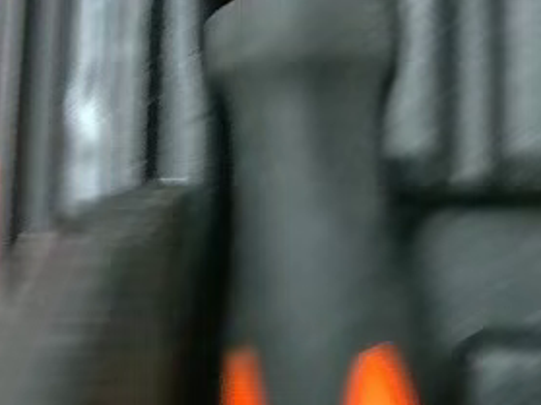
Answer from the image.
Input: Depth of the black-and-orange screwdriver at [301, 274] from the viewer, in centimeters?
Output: Close to 9.5 cm.
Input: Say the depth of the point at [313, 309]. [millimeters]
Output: The depth is 93 mm.
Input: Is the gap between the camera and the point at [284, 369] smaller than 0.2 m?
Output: Yes
